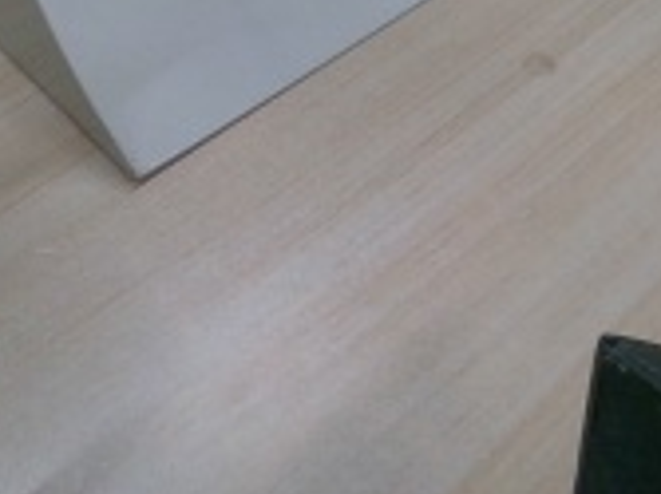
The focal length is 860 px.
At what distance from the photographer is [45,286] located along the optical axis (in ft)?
0.44

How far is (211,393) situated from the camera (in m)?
0.13

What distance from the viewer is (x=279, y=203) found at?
15.0cm

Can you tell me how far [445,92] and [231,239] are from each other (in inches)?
2.09

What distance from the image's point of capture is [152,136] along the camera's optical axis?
6.01 inches

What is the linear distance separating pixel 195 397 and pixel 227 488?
0.01m

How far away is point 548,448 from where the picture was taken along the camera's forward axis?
13.4 cm

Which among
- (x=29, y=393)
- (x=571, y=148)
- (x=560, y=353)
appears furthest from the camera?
(x=571, y=148)

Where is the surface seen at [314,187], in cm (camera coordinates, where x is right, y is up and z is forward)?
(-0.3, 1.0, 15.3)

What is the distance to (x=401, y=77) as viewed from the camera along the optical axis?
171 millimetres

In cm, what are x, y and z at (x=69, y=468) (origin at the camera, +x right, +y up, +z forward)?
(-3.8, -3.2, 11.9)

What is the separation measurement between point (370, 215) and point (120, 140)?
4.5cm

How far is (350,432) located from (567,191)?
2.47 inches

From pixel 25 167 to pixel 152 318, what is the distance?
3.7 centimetres

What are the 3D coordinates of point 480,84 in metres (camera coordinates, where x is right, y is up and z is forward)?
(0.027, 0.030, 0.173)

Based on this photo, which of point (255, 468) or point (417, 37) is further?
point (417, 37)

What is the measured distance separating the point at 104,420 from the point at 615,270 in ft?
0.29

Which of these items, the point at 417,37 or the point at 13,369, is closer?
the point at 13,369

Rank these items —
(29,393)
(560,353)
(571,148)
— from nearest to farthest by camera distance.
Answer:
1. (29,393)
2. (560,353)
3. (571,148)

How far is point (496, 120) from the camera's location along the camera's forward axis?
0.17 metres

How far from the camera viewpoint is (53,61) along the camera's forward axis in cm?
14.4

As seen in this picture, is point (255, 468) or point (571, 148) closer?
point (255, 468)

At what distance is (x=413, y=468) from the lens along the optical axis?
0.13 m
